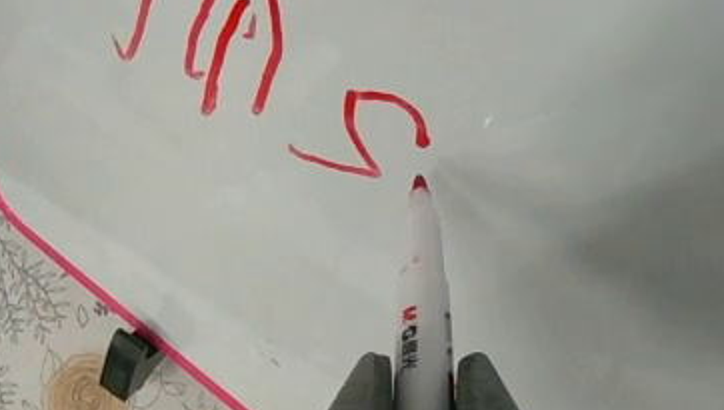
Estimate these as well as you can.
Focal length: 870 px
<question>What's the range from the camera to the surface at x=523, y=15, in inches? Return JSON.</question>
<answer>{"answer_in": 6.4}</answer>
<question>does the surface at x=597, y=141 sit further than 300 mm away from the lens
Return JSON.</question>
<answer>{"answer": false}</answer>
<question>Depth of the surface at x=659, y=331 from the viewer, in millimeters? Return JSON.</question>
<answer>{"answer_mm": 179}</answer>
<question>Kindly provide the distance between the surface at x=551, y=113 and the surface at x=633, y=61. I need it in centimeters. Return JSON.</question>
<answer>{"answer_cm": 2.1}</answer>
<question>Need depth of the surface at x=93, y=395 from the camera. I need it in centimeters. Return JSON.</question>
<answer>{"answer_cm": 37.0}</answer>
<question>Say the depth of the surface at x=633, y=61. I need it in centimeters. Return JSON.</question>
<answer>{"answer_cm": 15.4}</answer>
